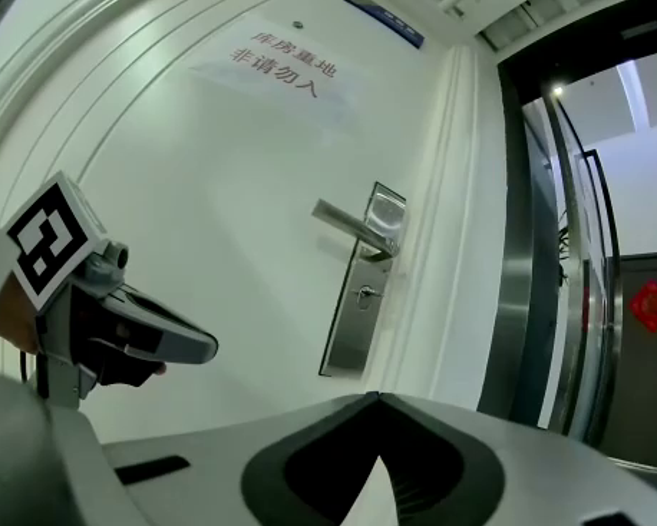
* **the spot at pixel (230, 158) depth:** 29.9 cm.
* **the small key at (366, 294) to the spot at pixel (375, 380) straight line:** 13.6 cm.
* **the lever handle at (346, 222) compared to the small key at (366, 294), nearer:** The lever handle.
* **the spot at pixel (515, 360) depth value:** 31.4 cm.
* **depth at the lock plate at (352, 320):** 31.0 cm.
